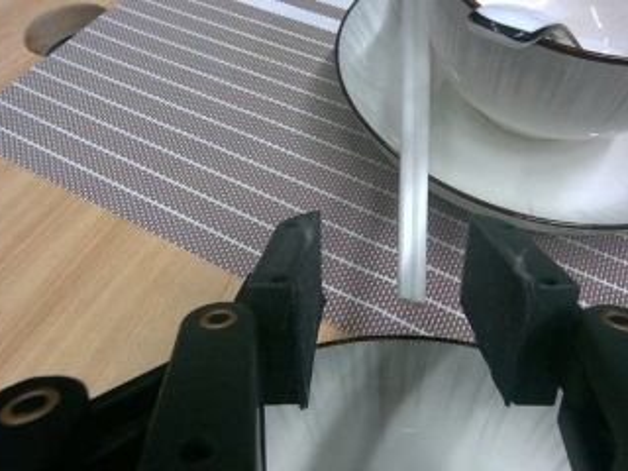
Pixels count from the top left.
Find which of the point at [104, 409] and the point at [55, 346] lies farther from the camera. The point at [55, 346]
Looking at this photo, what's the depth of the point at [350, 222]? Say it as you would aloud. One hundred seventy-nine millimetres
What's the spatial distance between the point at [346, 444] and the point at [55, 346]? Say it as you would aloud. One hundred twelve millimetres
